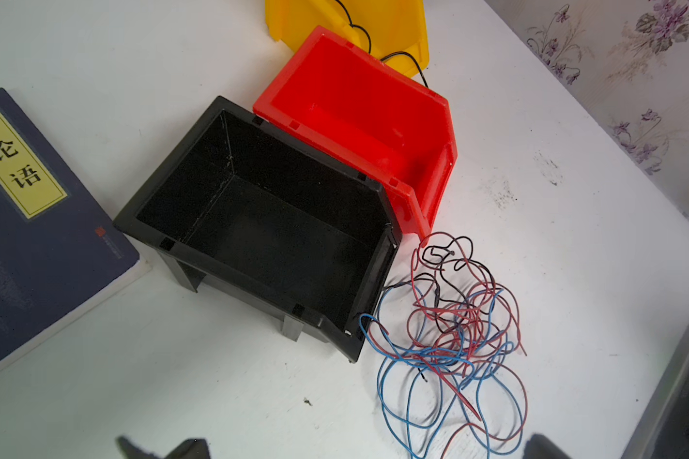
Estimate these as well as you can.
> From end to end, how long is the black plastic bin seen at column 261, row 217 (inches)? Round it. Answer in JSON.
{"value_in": 7}
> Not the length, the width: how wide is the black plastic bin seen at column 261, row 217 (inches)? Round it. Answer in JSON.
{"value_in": 5}
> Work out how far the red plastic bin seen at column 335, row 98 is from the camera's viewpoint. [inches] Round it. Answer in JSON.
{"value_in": 14}
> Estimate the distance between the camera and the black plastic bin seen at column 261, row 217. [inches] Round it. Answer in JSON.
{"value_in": 12}
